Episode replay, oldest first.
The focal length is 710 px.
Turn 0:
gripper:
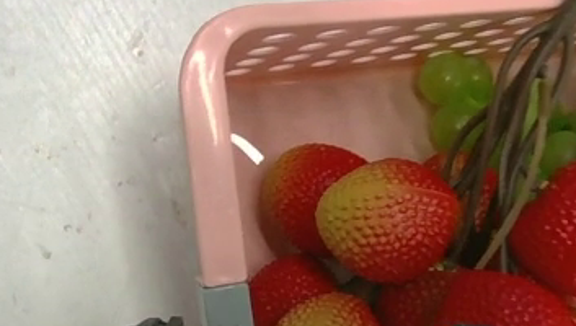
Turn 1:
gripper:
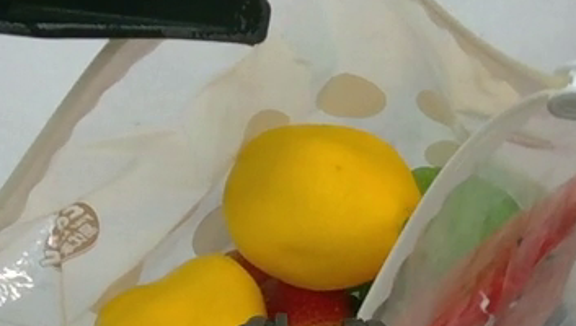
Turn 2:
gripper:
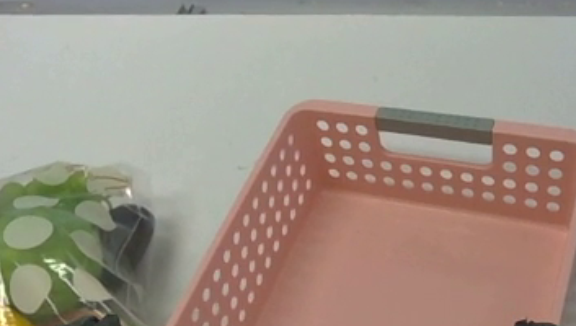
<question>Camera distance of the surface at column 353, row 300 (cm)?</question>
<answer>48.0 cm</answer>
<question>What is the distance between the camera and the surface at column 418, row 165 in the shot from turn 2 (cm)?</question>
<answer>49.7 cm</answer>
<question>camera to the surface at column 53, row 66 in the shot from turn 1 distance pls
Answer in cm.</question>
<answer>56.4 cm</answer>
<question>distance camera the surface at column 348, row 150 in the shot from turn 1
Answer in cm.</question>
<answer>25.4 cm</answer>
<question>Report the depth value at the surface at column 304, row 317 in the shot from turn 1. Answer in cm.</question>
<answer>26.1 cm</answer>
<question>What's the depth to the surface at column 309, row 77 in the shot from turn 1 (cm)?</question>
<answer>25.9 cm</answer>
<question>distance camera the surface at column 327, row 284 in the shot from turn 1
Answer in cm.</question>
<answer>25.1 cm</answer>
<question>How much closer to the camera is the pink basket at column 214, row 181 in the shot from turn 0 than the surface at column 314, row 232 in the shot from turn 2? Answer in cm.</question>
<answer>35.9 cm</answer>
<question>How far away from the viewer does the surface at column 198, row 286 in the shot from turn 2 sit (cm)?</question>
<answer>42.0 cm</answer>
